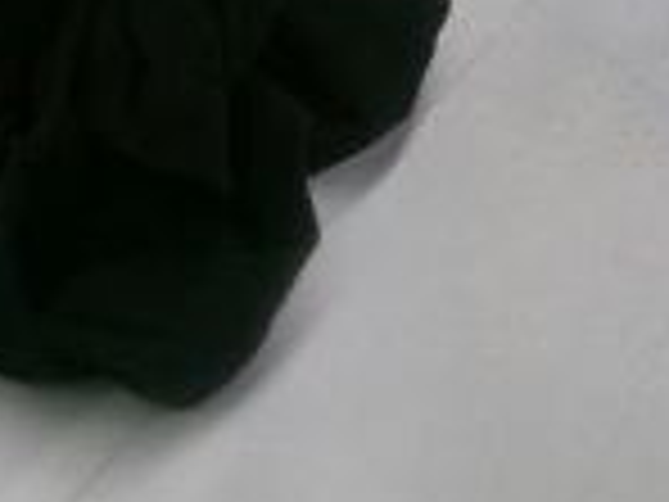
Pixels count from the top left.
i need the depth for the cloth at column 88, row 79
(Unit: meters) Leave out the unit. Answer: 0.192
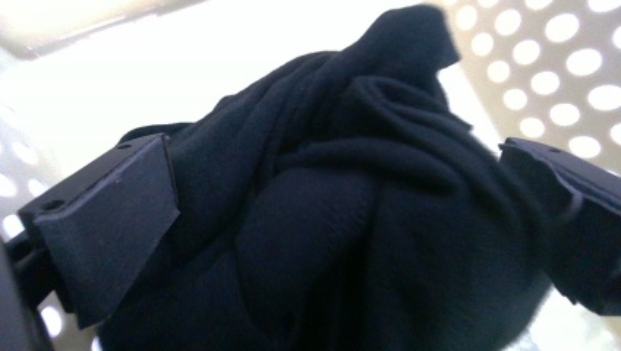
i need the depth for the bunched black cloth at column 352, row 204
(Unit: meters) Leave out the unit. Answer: 0.073
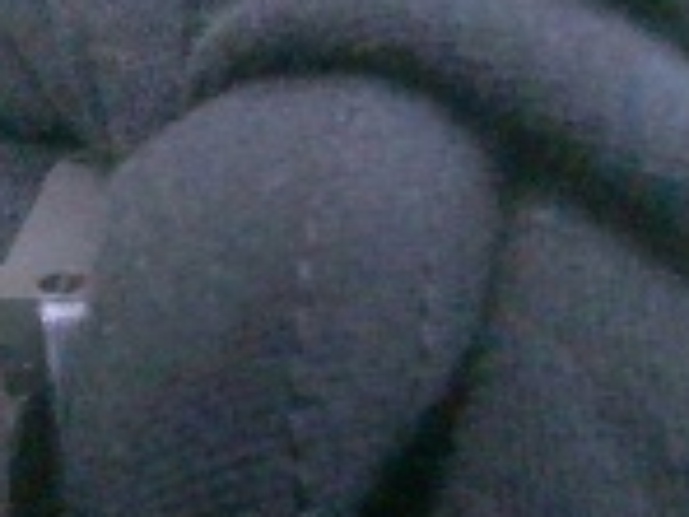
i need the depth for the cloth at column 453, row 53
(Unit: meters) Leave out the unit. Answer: 0.061
